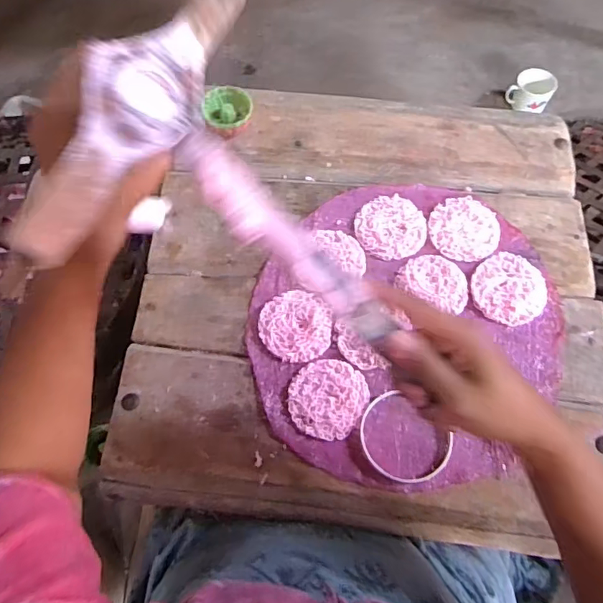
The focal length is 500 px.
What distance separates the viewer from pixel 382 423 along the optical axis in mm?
504

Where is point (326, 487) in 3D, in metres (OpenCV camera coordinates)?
(0.024, 0.177, 0.481)

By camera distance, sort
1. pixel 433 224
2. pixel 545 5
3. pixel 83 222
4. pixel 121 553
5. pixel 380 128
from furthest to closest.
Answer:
pixel 545 5 → pixel 121 553 → pixel 380 128 → pixel 433 224 → pixel 83 222

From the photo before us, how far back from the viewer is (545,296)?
55.3 cm

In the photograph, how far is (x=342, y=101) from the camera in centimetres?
67.0

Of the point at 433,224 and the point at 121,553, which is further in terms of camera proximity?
the point at 121,553

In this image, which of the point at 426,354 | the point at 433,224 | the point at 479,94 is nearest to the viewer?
the point at 426,354

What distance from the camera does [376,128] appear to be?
652mm

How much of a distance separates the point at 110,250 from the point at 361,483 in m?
0.310

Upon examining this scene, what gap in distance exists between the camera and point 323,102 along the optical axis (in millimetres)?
666

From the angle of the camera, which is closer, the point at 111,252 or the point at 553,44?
the point at 111,252

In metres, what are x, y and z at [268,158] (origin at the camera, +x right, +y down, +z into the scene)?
(-0.041, -0.180, 0.633)

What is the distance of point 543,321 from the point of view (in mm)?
549

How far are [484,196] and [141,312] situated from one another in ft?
1.420

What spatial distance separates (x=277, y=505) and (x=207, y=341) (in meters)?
0.182

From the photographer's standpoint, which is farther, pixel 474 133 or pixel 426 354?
pixel 474 133

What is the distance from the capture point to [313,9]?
117.7cm

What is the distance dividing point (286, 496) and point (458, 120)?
50.3 centimetres

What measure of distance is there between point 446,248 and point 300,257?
320 mm

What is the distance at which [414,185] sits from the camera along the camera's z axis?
0.619m

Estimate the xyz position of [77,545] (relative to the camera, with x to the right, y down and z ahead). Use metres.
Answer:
(-0.144, 0.158, 0.326)

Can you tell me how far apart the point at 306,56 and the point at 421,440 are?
939 mm

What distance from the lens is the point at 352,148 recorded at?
642 millimetres
